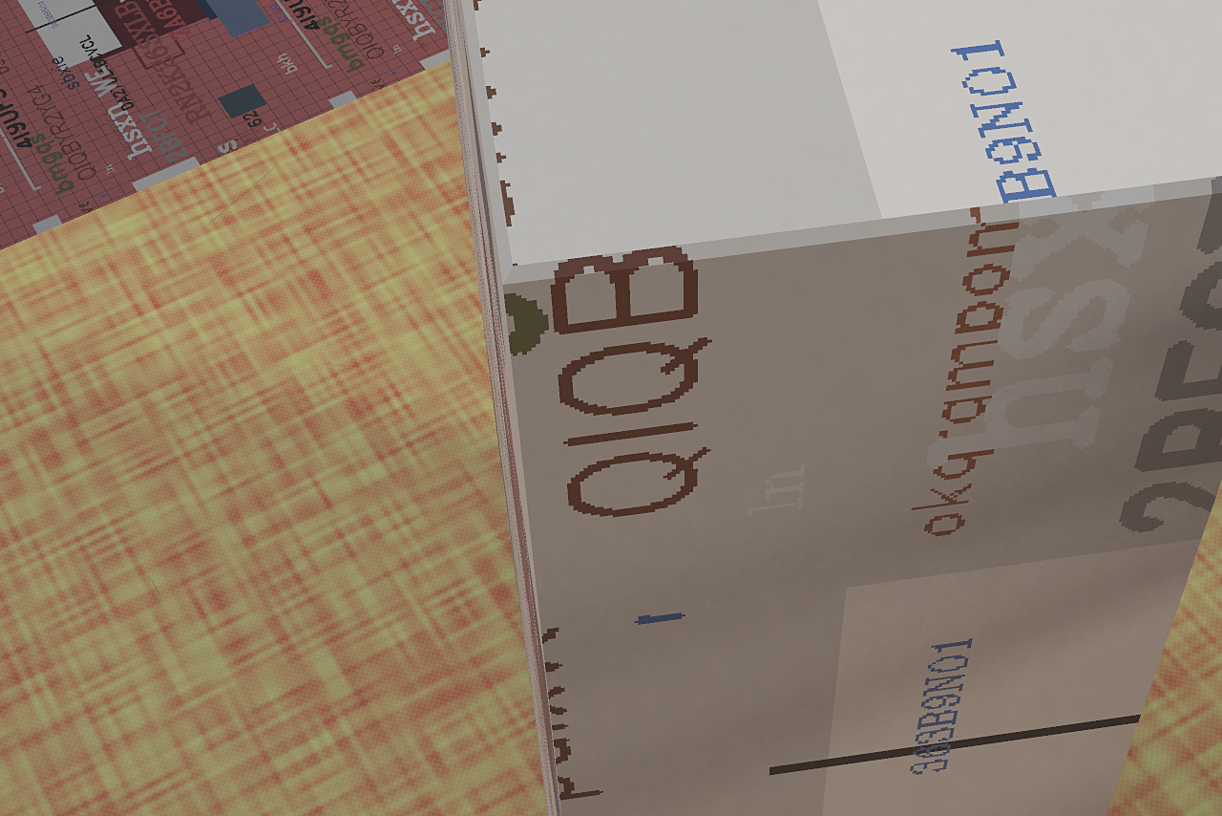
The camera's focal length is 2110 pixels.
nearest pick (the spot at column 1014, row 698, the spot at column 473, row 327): spot at column 1014, row 698
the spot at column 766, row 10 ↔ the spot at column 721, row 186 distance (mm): 18
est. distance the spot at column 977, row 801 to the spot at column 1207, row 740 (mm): 269
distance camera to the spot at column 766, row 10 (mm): 152
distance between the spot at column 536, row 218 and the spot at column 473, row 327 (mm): 397
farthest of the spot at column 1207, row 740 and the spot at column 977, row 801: spot at column 1207, row 740
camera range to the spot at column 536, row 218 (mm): 140
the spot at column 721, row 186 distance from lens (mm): 141
